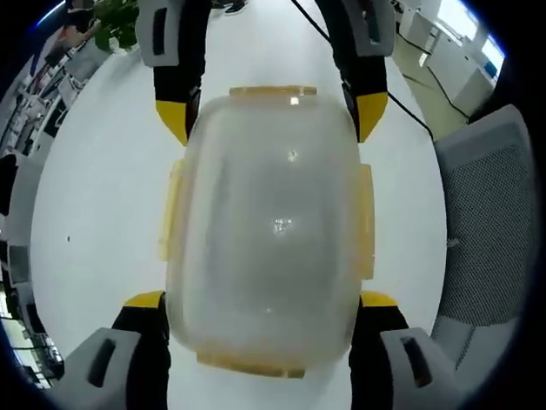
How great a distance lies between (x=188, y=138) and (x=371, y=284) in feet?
0.648

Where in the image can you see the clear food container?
(269, 227)

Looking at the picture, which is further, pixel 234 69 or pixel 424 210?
pixel 234 69

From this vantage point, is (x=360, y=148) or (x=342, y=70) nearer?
(x=342, y=70)

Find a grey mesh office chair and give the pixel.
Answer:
(482, 231)

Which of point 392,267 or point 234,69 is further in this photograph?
point 234,69

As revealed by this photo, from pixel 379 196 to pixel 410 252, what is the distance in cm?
6.8

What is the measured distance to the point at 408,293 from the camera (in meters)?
0.134

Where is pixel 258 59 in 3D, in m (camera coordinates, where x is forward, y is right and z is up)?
(0.221, -0.021, 0.227)

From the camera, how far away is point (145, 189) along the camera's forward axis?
0.181 meters

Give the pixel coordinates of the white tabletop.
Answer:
[100, 197]

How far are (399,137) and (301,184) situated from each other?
166 mm

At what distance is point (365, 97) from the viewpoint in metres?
0.088

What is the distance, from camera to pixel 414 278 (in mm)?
137

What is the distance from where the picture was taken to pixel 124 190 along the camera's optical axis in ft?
0.605

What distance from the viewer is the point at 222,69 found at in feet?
0.726

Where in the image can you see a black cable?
(414,117)

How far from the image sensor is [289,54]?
22.0 cm

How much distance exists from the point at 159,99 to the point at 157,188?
12.1 centimetres

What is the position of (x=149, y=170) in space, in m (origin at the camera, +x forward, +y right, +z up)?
(0.187, -0.151, 0.043)

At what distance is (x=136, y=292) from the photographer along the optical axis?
15.2cm
